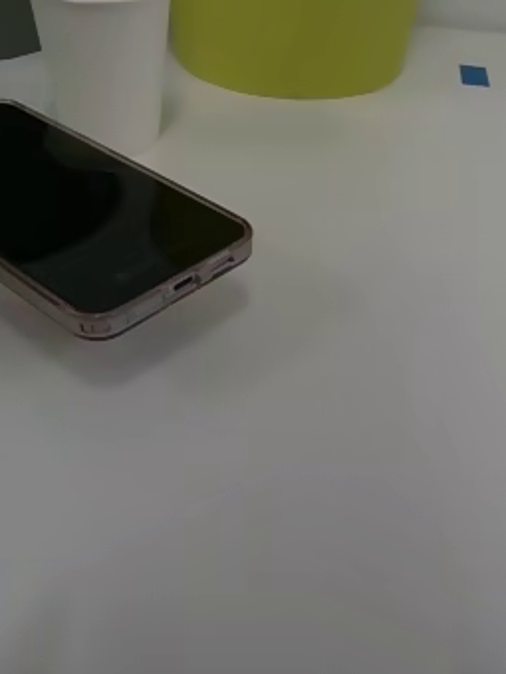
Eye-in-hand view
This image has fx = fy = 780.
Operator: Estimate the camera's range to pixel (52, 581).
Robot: 21.2 cm
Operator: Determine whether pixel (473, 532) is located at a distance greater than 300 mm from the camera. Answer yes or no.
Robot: No
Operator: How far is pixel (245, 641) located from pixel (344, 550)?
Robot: 4.1 cm
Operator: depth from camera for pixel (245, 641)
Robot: 20.1 cm
